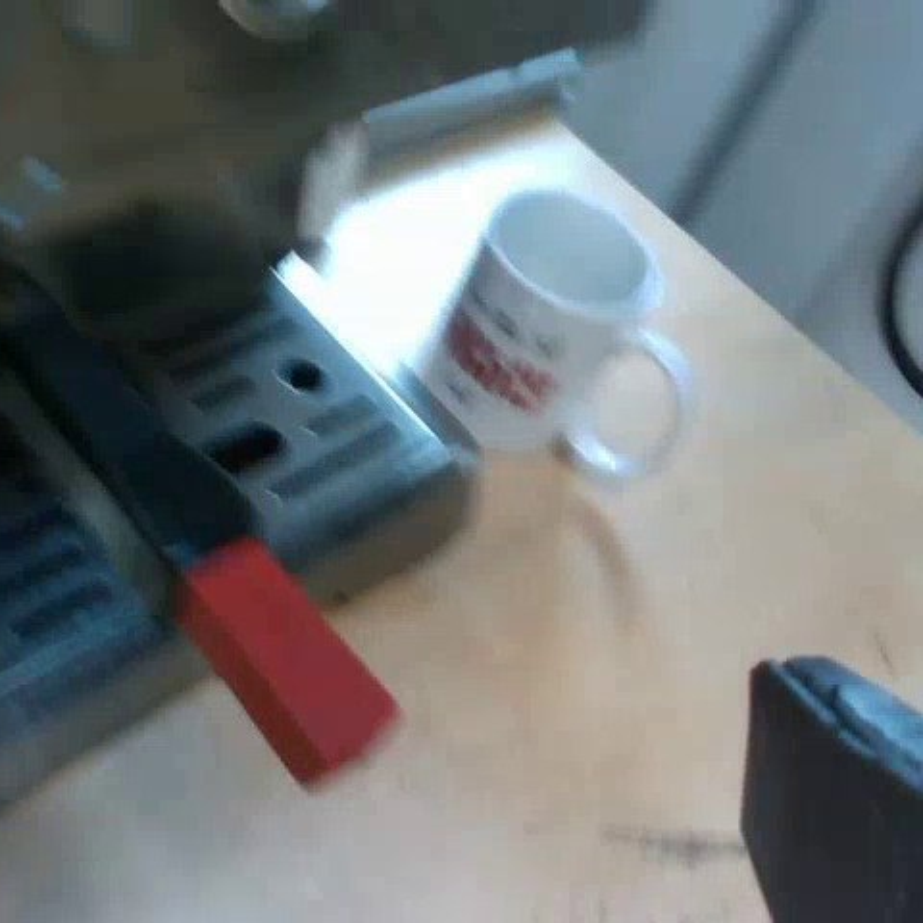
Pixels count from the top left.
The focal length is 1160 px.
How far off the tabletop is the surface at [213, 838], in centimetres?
0.0
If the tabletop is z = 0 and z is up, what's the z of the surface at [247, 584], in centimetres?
19.4
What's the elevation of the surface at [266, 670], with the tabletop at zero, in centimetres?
19.3
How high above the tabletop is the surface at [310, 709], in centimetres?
19.3
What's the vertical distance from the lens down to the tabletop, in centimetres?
37.0
